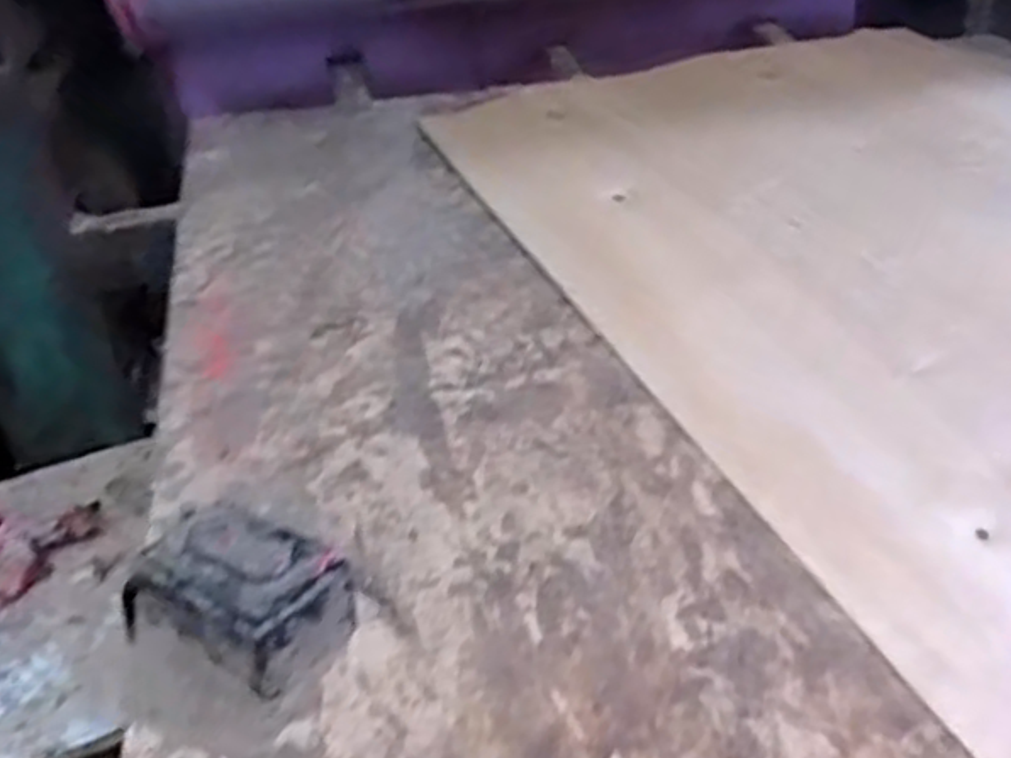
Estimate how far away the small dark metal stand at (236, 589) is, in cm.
61.5
